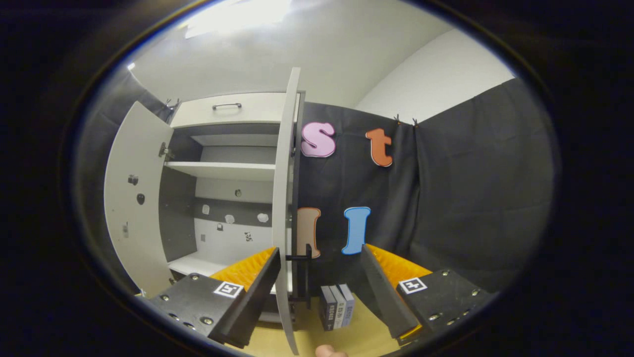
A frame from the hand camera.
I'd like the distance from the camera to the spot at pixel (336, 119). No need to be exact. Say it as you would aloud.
Eight hundred fifty-seven millimetres.
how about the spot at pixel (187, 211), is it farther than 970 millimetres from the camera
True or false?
False.
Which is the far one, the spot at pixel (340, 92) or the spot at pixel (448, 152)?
The spot at pixel (340, 92).
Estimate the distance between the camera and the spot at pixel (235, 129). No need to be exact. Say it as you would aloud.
Four hundred fifty-eight millimetres.
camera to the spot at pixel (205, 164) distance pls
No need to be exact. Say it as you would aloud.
Four hundred millimetres.
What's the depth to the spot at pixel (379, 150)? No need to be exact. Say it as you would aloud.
Eight hundred thirty-one millimetres.
